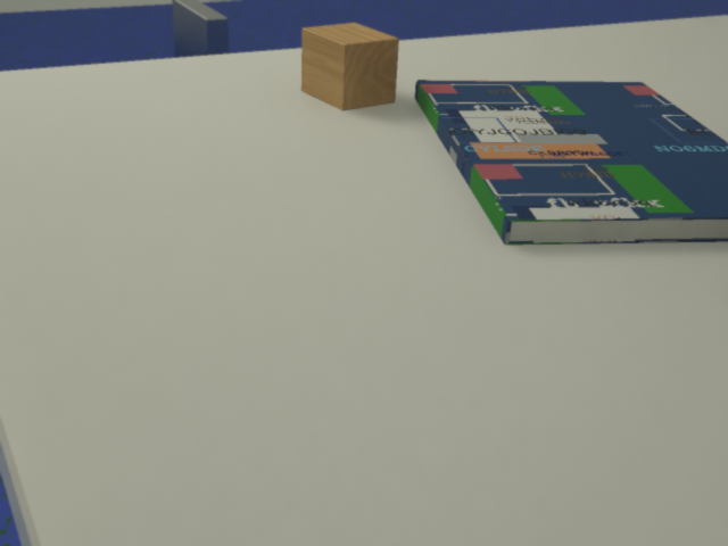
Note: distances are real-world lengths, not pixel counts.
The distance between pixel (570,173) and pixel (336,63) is 184 mm.
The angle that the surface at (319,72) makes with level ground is 90 deg.
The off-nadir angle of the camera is 63 deg.
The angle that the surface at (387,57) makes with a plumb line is 0 deg.
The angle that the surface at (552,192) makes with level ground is 0 deg.
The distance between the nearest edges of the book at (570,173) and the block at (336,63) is 15 mm.
